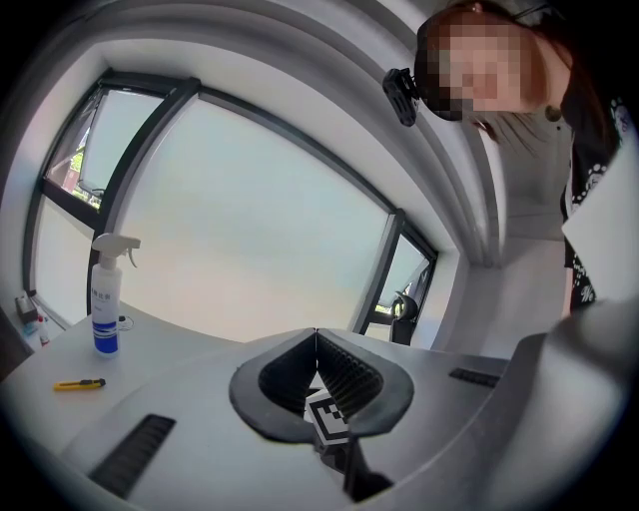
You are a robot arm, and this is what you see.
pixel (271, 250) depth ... 791 millimetres.
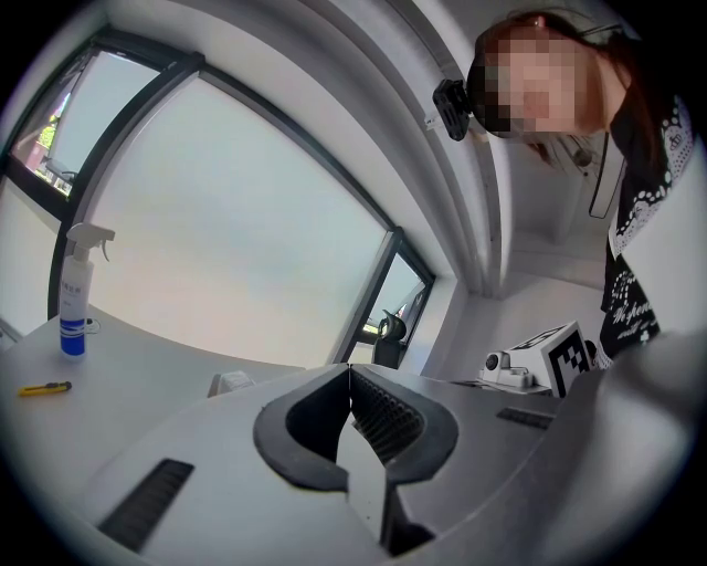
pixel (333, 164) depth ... 809 millimetres.
